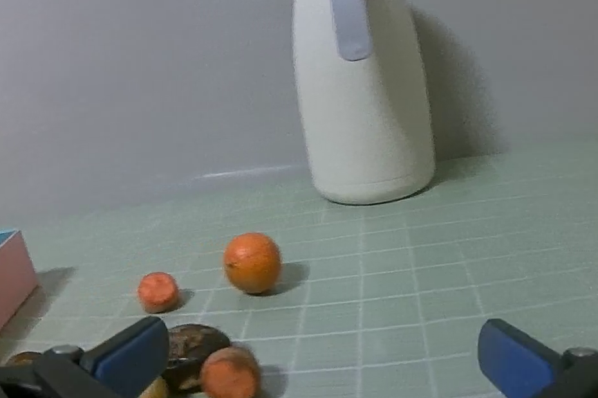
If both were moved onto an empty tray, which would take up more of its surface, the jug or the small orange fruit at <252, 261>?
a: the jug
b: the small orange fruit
a: the jug
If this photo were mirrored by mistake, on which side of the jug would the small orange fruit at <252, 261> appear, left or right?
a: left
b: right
b: right
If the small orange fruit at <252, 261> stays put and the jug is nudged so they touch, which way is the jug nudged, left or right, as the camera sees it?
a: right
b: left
b: left
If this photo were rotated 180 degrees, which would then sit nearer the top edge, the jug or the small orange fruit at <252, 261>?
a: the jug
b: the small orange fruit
b: the small orange fruit
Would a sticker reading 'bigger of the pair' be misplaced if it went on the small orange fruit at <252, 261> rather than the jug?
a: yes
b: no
a: yes
